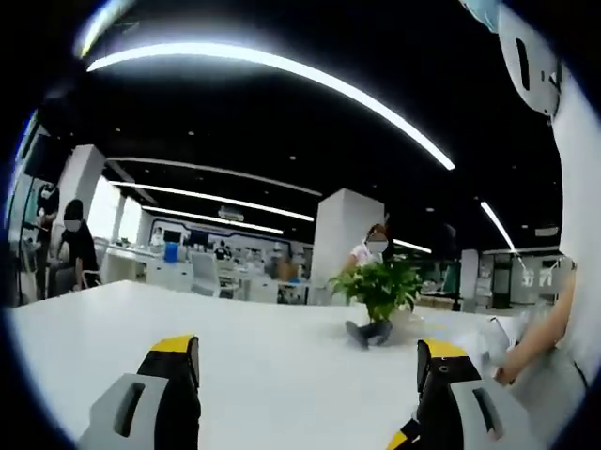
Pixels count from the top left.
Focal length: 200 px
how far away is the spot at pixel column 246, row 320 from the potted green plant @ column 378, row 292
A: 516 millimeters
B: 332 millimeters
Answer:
A: 516 millimeters
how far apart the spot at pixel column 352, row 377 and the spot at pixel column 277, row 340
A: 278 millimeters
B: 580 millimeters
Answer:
A: 278 millimeters
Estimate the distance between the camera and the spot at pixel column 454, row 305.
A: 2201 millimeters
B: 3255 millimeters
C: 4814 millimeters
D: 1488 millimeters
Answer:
D: 1488 millimeters
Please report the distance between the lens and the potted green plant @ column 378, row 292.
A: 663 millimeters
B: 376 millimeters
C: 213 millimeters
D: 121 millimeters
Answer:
A: 663 millimeters
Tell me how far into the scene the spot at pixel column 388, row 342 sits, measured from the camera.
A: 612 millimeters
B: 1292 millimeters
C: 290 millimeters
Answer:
A: 612 millimeters
